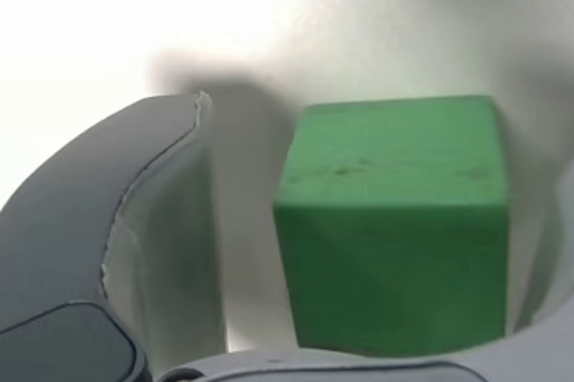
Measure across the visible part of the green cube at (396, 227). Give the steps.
Real span ≈ 4.1 cm
Edges: (277, 235), (508, 221)
Span in the image = √((508 - 277)² + (235 - 221)²) = 231 px
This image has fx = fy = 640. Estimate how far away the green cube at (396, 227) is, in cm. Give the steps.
Distance = focal length · real span / span in the image = 640 · 4.1 / 231 = 11.4 cm
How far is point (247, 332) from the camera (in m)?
0.193
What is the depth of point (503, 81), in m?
0.132
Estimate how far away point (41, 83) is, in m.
0.166
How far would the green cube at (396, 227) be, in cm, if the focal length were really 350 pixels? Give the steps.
Distance = focal length · real span / span in the image = 350 · 4.1 / 231 = 6.2 cm
